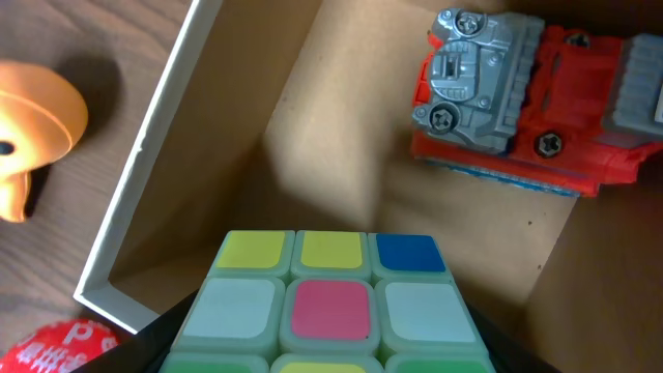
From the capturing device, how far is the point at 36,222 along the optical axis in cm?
23.4

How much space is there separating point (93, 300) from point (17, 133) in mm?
122

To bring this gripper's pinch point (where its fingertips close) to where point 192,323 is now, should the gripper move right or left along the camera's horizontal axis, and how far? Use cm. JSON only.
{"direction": "left", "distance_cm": 2.7}

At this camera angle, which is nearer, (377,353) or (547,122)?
(377,353)

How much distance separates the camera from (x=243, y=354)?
63 mm

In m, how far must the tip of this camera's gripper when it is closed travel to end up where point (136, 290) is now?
0.08

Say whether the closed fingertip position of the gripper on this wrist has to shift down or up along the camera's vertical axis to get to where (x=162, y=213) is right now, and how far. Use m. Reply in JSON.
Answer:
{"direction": "up", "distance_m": 0.023}

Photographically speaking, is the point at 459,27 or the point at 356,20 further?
the point at 356,20

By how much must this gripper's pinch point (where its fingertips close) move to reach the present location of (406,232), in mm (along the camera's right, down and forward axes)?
(46, -7, 103)

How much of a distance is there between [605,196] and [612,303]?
0.06 metres

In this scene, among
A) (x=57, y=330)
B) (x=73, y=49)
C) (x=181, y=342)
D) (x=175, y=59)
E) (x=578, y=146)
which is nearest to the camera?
(x=181, y=342)

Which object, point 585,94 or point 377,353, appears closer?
point 377,353

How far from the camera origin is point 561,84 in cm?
12.2

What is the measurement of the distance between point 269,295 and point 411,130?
5.84 inches

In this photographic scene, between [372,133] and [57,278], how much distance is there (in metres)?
0.24

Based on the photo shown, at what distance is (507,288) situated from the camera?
0.623ft

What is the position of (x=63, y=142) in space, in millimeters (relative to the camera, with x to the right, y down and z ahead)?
(-154, -25, 194)

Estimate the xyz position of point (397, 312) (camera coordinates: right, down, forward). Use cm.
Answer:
(1.4, 2.7, 7.1)

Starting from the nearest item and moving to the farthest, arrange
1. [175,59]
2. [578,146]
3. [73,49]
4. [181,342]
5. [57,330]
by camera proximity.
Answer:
[181,342]
[175,59]
[578,146]
[57,330]
[73,49]

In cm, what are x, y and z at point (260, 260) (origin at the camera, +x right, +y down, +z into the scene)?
(-1.7, 1.9, 8.3)

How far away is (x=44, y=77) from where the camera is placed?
0.616 ft

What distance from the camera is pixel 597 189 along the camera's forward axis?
143 mm

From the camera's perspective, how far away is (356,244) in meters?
0.09

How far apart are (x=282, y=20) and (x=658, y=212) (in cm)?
17.9

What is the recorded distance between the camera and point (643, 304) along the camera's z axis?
11.8 cm

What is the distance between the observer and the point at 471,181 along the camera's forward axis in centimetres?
19.2
